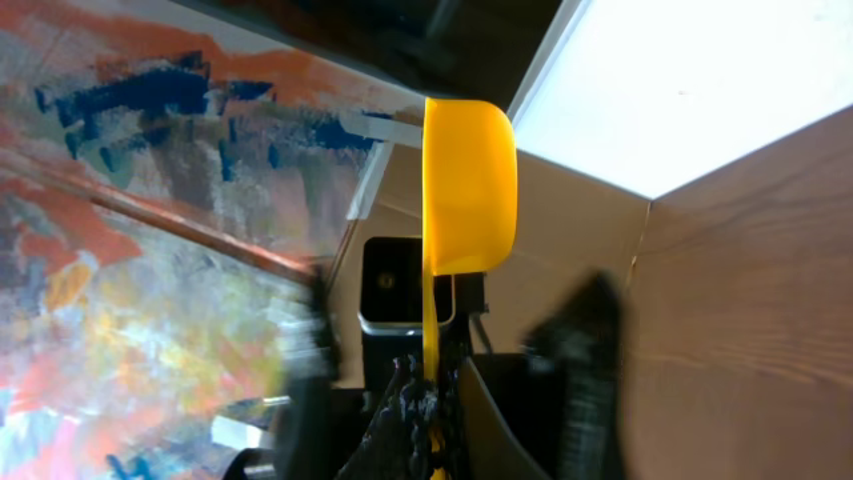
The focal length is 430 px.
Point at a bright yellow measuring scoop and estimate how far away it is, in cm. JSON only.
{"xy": [469, 142], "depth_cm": 10.9}
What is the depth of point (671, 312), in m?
0.737
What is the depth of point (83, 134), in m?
0.903
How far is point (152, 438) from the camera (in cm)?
80.6
